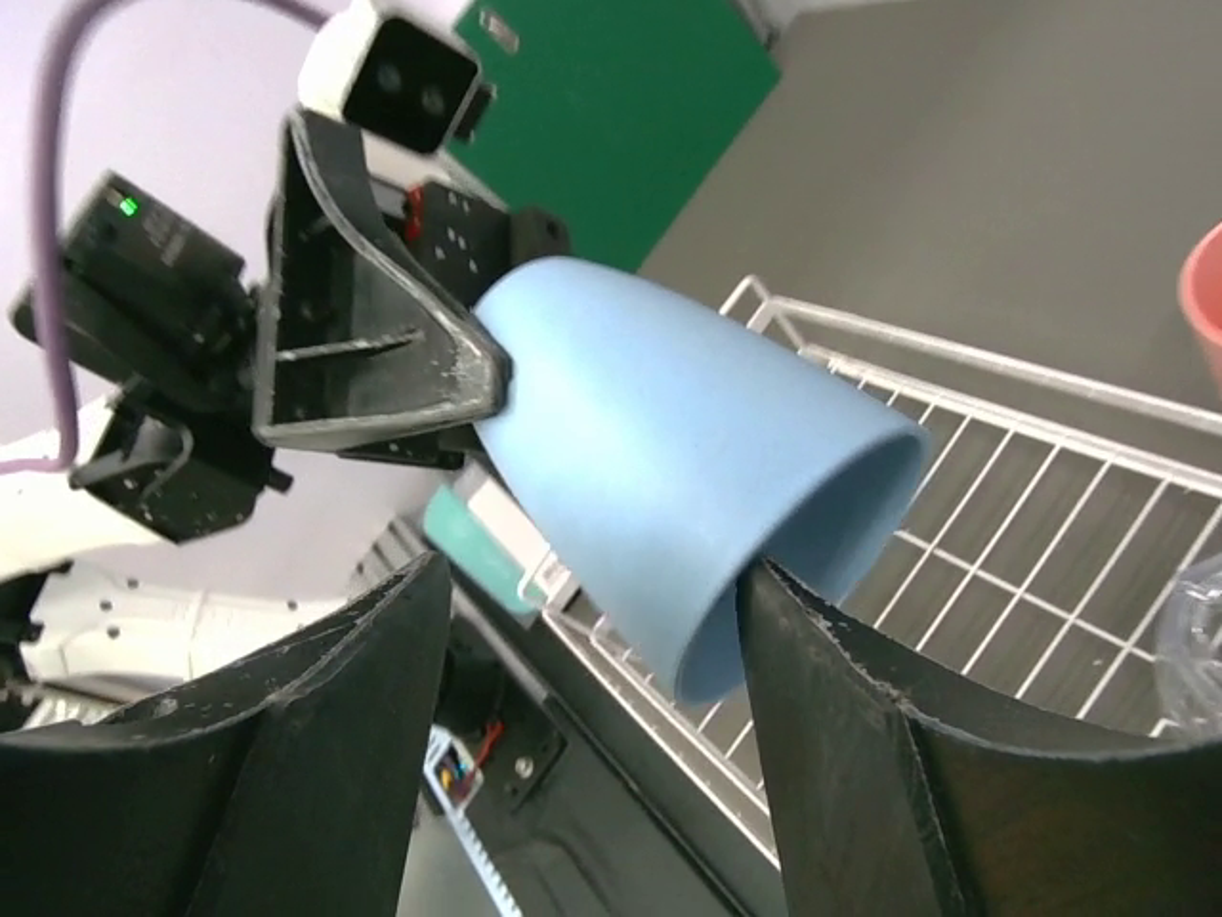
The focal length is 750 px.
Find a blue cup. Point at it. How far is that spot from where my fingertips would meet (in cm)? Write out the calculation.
Where the fingertips would meet: pixel (592, 566), depth ≈ 14.9 cm
Blue cup: pixel (673, 447), depth ≈ 14.6 cm
Ahead = object depth - fingertip depth = 14.6 - 14.9 = -0.3 cm
Right of the fingertips ≈ 1.6 cm
Down from the fingertips ≈ -2.3 cm
Distance = sqrt(ahead^2 + right^2 + down^2) = sqrt((-0.3)^2 + 1.6^2 + (-2.3)^2) = 2.8 cm
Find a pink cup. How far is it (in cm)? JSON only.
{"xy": [1203, 268], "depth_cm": 32.4}
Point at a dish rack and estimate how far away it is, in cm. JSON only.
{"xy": [1066, 501], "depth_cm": 42.5}
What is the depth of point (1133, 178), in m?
0.495
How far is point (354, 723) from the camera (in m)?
0.091
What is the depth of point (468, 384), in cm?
17.6
